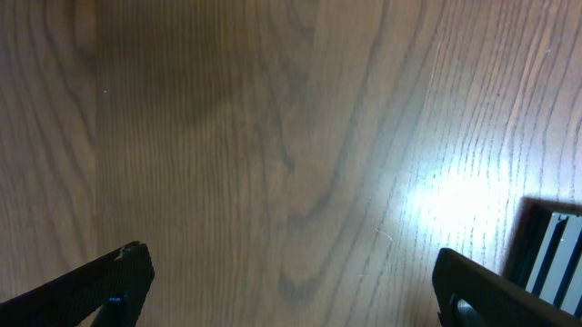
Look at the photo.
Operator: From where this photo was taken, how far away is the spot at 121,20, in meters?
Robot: 0.237
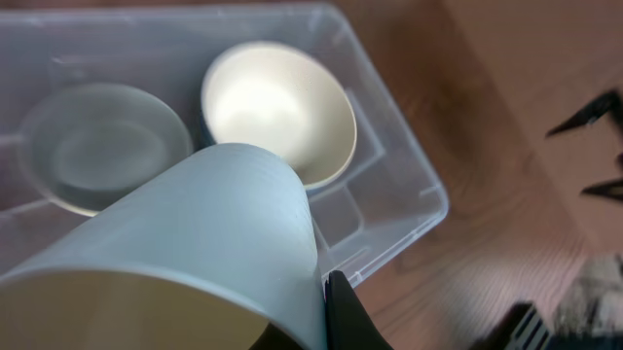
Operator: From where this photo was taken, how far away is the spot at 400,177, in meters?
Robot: 0.407
